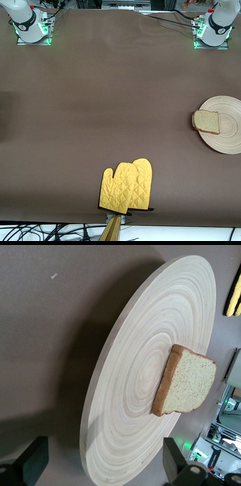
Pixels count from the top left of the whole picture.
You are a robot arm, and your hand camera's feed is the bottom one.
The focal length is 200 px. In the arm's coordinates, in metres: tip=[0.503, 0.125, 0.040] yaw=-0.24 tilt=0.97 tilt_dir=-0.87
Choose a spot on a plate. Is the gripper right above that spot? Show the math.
Plate: pixel (129, 396)
Where the gripper would land: (93, 431)
Offset right in the picture ≈ 0.080 m
Offset up in the picture ≈ -0.026 m (as if seen from straight overhead; perspective puts the point's pixel above the landing spot)
Picture right, in the arm's axes = (cos(yaw), sin(yaw)) = (cos(-0.24), sin(-0.24)) = (0.971, -0.238)
Picture up, in the arm's axes = (-sin(yaw), cos(yaw)) = (0.238, 0.971)
Move = offset right × picture right + offset up × picture up = 0.080 × (0.971, -0.238) + (-0.026) × (0.238, 0.971) = (0.071, -0.044) m
New position = tip + move = (0.503, 0.125) + (0.071, -0.044) = (0.574, 0.081) m
Distance to move = √(0.071² + (-0.044)²) = 0.084 m
Lined up (within 0.02 m)? 0.084 ≥ 0.02, so no
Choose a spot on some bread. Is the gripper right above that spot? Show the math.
Bread: pixel (188, 380)
Where the gripper would land: (93, 431)
Offset right in the picture ≈ 0.203 m
Offset up in the picture ≈ -0.060 m (as if seen from straight overhead; perspective puts the point's pixel above the landing spot)
Picture right, in the arm's axes = (cos(yaw), sin(yaw)) = (cos(-0.24), sin(-0.24)) = (0.971, -0.238)
Picture up, in the arm's axes = (-sin(yaw), cos(yaw)) = (0.238, 0.971)
Move = offset right × picture right + offset up × picture up = 0.203 × (0.971, -0.238) + (-0.060) × (0.238, 0.971) = (0.183, -0.107) m
New position = tip + move = (0.503, 0.125) + (0.183, -0.107) = (0.686, 0.018) m
Distance to move = √(0.183² + (-0.107)²) = 0.212 m
Lined up (within 0.02 m)? 0.212 ≥ 0.02, so no
